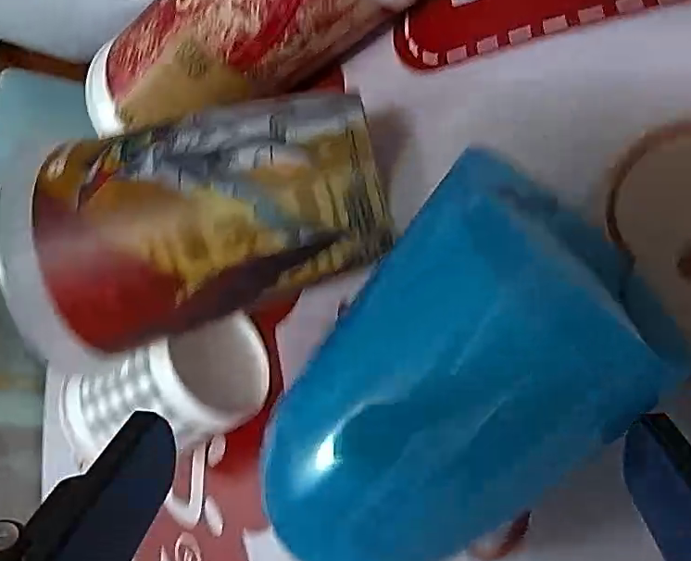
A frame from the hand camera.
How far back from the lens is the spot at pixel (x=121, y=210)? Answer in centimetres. 15.5 cm
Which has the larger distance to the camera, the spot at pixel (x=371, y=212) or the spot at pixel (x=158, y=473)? the spot at pixel (x=371, y=212)
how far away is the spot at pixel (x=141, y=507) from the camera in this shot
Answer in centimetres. 9.8 cm
